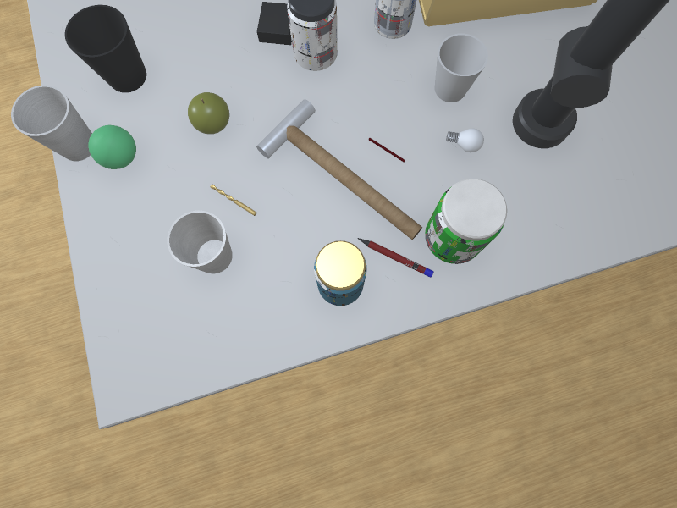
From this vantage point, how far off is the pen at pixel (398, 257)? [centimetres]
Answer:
71.3
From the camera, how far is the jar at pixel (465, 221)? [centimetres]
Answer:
60.7
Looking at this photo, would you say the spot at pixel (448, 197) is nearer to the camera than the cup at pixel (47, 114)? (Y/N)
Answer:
Y
